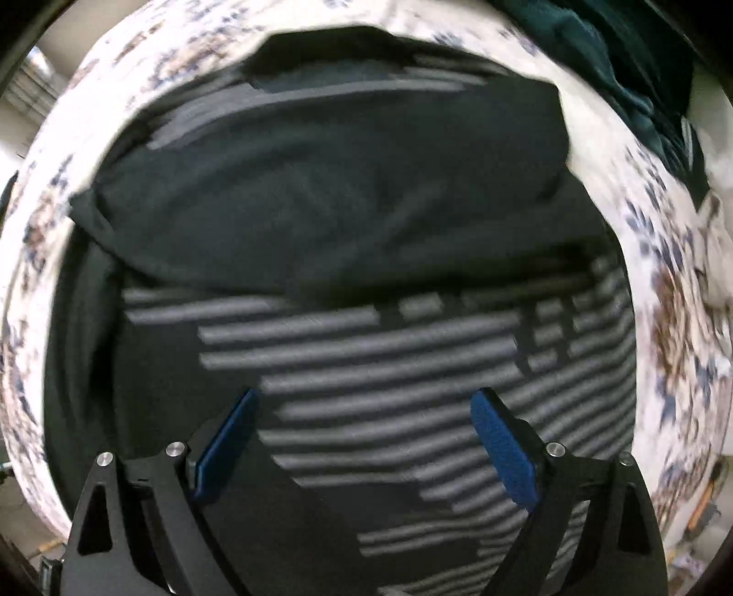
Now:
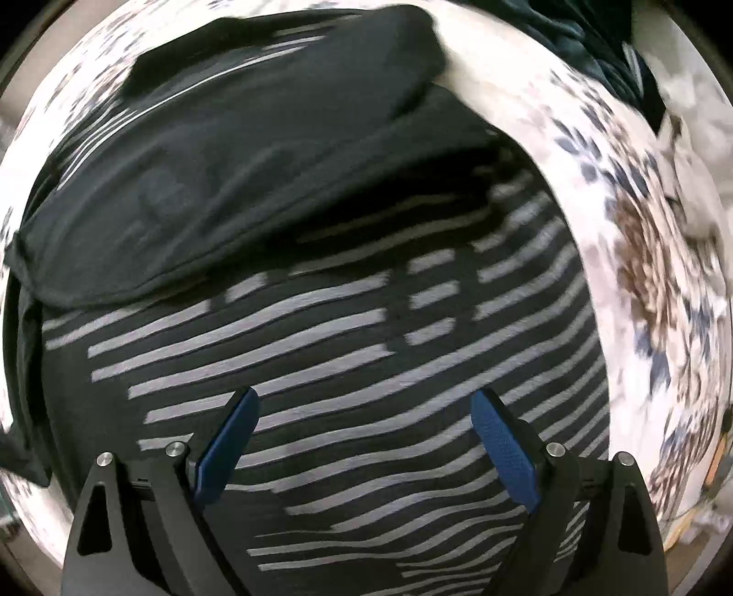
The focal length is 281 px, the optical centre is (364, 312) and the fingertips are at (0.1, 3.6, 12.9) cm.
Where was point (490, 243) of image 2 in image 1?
[582, 299]
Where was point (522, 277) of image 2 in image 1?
[598, 327]
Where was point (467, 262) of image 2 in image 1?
[566, 310]
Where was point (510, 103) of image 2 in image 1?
[600, 183]
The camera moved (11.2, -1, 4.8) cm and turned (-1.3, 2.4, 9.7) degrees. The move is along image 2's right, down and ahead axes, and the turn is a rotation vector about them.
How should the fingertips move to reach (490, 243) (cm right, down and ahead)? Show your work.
Same point in image 1: (582, 299)
Lens distortion: too large to triangulate
Depth ≈ 14.1 cm
Right of the camera ≈ 7.0 cm
Down from the camera ≈ -3.8 cm
From the fingertips = (right, down, depth) − fingertips = (7.0, -3.8, 14.1) − (0.1, 3.6, 12.9) = (6.9, -7.4, 1.2) cm
Between the fingers? no
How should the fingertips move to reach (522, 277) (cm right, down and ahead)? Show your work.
Same point in image 1: (598, 327)
Lens distortion: too large to triangulate
Depth ≈ 13.7 cm
Right of the camera ≈ 8.8 cm
Down from the camera ≈ -1.9 cm
From the fingertips = (right, down, depth) − fingertips = (8.8, -1.9, 13.7) − (0.1, 3.6, 12.9) = (8.7, -5.5, 0.8) cm
Between the fingers? no
